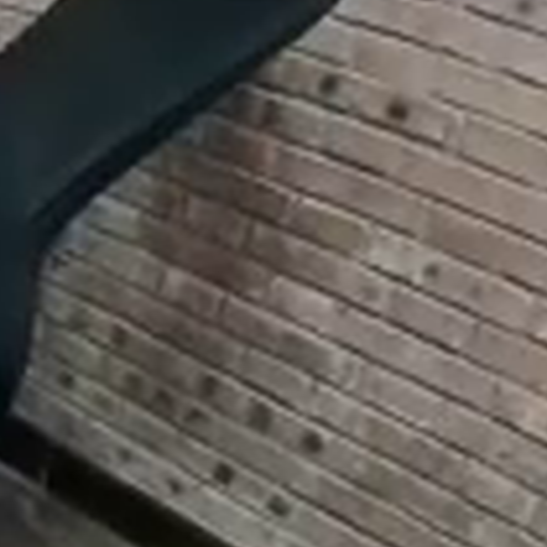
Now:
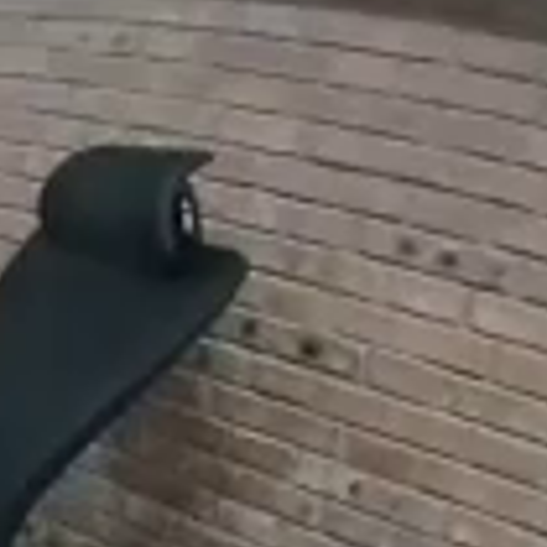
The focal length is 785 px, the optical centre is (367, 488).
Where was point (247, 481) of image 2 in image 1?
[308, 258]
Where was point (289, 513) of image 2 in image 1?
[352, 296]
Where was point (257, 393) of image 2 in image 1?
[331, 158]
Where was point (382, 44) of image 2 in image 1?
out of view
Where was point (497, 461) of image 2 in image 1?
out of view
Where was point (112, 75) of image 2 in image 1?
out of view
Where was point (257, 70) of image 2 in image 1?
out of view
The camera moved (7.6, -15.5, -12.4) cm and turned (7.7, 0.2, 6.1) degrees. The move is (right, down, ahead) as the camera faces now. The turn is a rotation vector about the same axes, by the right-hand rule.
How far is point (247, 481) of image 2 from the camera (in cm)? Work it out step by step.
Match in image 1: (308, 258)
Lens distortion: too large to triangulate
Depth ≈ 123.3 cm
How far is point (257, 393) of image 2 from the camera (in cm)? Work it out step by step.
Match in image 1: (331, 158)
Lens distortion: too large to triangulate
Depth ≈ 120.5 cm
